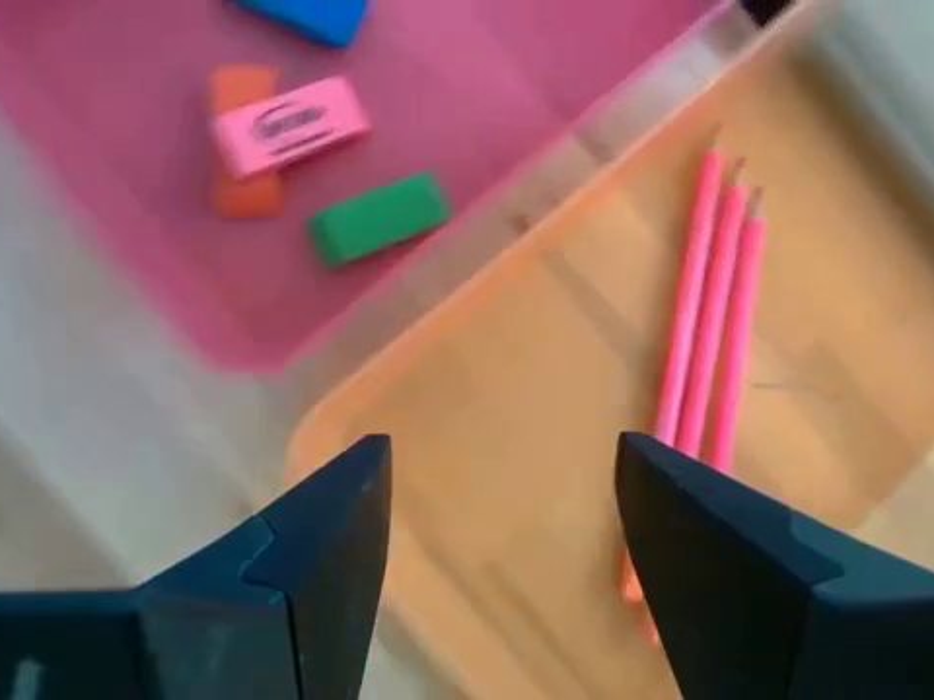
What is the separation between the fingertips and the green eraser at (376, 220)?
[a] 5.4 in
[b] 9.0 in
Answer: a
